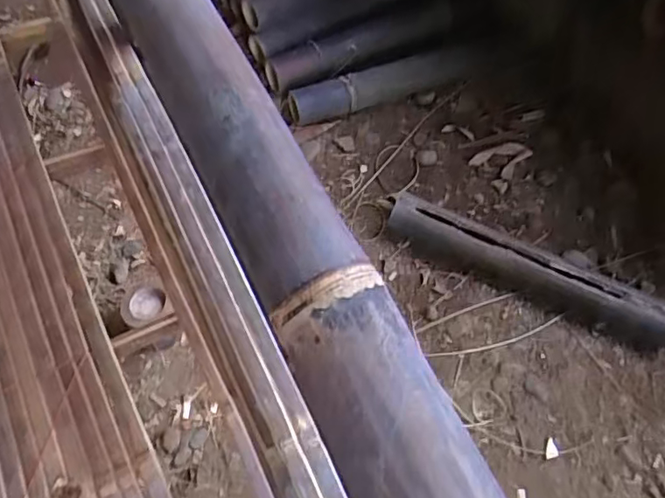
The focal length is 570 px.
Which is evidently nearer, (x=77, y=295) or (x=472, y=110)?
(x=77, y=295)

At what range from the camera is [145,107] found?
0.563 meters

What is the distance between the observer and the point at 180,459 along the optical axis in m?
0.742

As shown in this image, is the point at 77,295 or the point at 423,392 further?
the point at 77,295

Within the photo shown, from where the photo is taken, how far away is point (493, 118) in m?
1.094

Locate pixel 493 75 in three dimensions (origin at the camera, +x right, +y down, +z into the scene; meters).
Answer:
(0.304, -0.330, 1.084)

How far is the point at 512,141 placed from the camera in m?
1.029

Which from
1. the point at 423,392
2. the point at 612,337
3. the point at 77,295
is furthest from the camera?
the point at 612,337

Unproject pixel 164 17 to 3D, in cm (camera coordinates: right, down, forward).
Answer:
(-12.7, -17.5, 42.0)

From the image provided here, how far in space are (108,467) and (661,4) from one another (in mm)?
966

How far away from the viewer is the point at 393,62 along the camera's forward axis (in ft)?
3.429

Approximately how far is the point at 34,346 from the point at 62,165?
0.657 ft

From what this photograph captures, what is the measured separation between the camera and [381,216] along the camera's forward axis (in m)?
0.946

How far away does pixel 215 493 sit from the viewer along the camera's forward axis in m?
0.730

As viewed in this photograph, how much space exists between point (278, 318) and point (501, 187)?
2.458ft

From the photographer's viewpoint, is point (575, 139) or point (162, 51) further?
point (575, 139)

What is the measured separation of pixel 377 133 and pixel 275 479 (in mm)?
719

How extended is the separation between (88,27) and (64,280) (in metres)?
0.309

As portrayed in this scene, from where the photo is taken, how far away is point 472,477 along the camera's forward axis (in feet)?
0.964

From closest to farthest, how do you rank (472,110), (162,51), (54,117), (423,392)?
(423,392), (162,51), (54,117), (472,110)

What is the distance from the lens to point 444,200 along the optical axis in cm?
97.4

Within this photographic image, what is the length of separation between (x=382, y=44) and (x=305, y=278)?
0.835 metres

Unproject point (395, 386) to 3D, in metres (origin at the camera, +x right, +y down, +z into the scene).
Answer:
(0.033, 0.074, 0.308)
